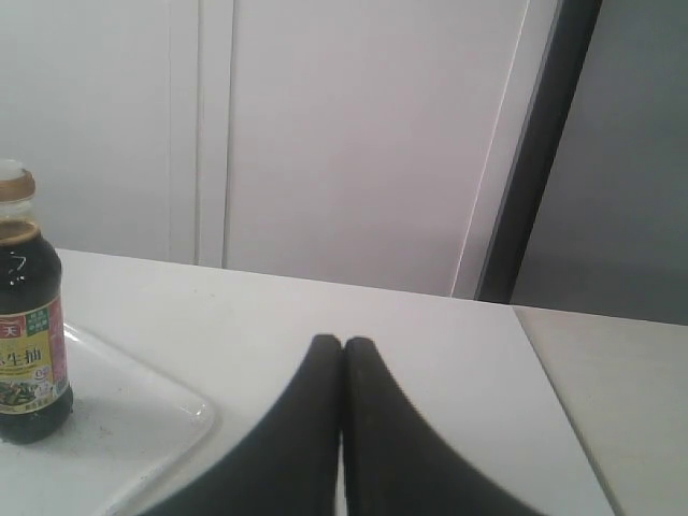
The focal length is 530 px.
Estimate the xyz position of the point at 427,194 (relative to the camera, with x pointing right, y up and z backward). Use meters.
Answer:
(0.184, 0.090, -1.149)

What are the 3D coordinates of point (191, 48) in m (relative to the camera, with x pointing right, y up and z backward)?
(-0.299, 0.371, -1.059)

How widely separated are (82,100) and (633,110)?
1084 mm

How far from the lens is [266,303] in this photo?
692 millimetres

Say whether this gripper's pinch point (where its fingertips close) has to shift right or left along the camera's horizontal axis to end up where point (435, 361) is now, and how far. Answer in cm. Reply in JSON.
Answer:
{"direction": "right", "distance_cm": 11.0}

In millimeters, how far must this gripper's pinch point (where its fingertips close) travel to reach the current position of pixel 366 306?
597

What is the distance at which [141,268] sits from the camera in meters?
0.73

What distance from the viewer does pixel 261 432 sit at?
0.254ft

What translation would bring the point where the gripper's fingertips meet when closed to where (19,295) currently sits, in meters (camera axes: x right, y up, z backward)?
(-0.239, -0.012, -0.276)

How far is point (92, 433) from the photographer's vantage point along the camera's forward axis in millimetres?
469

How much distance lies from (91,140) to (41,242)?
2.664 ft

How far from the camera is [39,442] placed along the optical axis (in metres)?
0.45

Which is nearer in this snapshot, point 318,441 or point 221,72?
point 318,441

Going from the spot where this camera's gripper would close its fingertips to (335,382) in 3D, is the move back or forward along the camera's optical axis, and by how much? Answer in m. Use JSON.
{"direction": "back", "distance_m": 0.026}

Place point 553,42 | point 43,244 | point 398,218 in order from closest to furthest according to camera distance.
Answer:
point 43,244, point 553,42, point 398,218

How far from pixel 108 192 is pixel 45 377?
32.67 inches

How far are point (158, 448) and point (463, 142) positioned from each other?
847mm

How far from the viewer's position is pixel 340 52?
3.441 ft

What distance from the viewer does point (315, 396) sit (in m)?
0.09

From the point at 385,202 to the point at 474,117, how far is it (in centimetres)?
25.5

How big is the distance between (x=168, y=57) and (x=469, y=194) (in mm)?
681

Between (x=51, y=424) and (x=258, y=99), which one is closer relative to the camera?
(x=51, y=424)

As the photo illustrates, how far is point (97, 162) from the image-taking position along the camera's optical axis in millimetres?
1158

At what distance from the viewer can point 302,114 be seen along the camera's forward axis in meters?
1.10

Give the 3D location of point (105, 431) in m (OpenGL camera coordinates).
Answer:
(-0.209, -0.173, -0.473)

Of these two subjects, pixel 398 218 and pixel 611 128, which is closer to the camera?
pixel 611 128

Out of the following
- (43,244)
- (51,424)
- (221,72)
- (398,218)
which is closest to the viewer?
(43,244)
